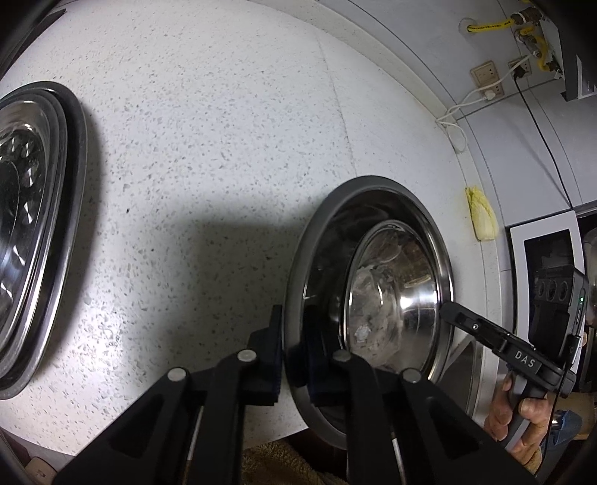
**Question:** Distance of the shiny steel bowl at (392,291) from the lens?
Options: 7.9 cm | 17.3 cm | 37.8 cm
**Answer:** 17.3 cm

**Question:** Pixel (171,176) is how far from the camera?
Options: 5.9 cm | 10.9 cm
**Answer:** 10.9 cm

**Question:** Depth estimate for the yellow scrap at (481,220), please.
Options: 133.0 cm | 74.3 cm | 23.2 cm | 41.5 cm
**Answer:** 41.5 cm

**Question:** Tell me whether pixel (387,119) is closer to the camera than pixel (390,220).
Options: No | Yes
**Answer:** No

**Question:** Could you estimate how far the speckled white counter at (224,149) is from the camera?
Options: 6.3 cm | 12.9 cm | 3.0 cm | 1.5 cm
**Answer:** 12.9 cm

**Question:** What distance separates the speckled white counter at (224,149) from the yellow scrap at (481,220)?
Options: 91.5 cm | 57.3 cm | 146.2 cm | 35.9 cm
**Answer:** 57.3 cm

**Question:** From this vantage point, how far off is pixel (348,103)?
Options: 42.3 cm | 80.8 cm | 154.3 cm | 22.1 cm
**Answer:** 22.1 cm

